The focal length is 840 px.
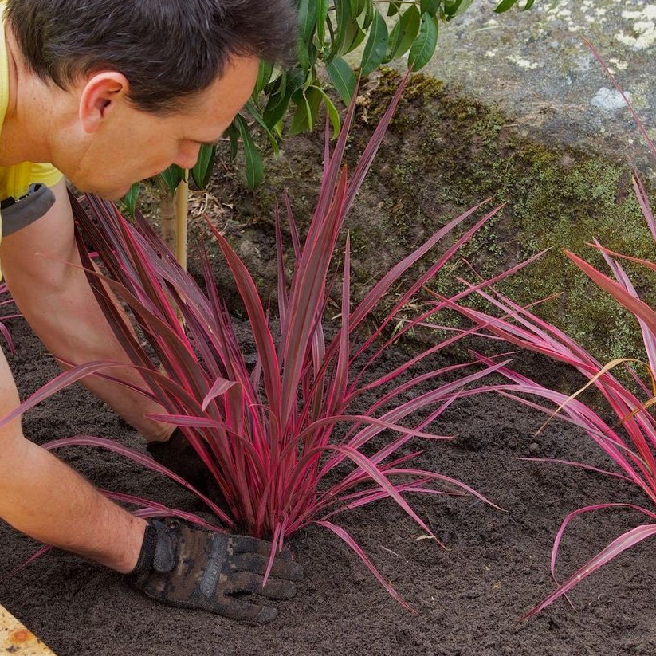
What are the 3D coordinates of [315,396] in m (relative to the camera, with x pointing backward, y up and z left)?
(-1.46, -0.12, 0.02)

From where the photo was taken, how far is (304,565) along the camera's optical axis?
1522 mm

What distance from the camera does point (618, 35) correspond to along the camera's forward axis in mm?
2288

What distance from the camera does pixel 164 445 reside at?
1.74 meters

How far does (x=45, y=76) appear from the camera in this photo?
1138 mm

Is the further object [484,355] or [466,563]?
[484,355]

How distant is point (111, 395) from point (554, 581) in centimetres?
92

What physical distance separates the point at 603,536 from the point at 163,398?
0.87m

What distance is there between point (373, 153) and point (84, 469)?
0.88 m

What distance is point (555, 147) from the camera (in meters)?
2.02

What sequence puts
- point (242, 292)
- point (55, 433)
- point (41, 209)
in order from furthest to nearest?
point (55, 433) > point (41, 209) > point (242, 292)

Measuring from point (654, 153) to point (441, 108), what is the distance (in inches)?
30.9

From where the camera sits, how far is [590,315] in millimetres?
1950

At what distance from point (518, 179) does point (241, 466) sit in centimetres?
104

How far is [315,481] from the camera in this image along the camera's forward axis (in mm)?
1506

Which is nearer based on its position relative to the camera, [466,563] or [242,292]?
[242,292]

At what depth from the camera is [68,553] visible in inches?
59.4

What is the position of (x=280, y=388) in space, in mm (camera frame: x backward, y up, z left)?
(-1368, -99, 78)

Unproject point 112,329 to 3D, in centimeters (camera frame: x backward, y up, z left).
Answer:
(-152, 0, 39)

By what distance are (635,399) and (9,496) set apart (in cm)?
102

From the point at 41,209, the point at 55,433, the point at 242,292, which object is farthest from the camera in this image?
the point at 55,433

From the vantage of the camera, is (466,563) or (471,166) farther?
(471,166)

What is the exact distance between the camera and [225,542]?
143 cm
